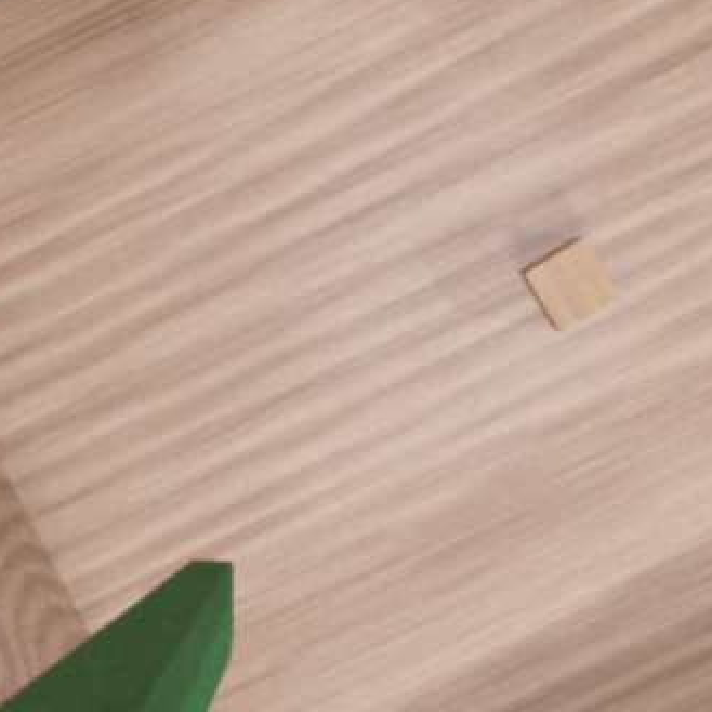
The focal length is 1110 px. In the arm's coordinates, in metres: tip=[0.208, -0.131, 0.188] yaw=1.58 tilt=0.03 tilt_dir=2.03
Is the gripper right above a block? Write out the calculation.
Block: pixel (568, 284)
Spot straight below the gripper: (467, 434)
Gap right in the image ~ 0.022 m
Gap up in the image ~ 0.040 m
Image right, in the arm's axes = (cos(yaw), sin(yaw)) = (cos(1.58), sin(1.58)) = (-0.009, 1.000)
Image up, in the arm's axes = (-sin(yaw), cos(yaw)) = (-1.000, -0.009)
Move = gap right * image right + gap up * image up = 0.022 * (-0.009, 1.000) + 0.040 * (-1.000, -0.009) = (-0.040, 0.022) m
Target = tip + move = (0.208, -0.131) + (-0.040, 0.022) = (0.168, -0.109) m
Distance to move = sqrt((-0.040)**2 + 0.022**2) = 0.046 m
Lined up (within 0.02 m)? 0.046 >= 0.02, so no
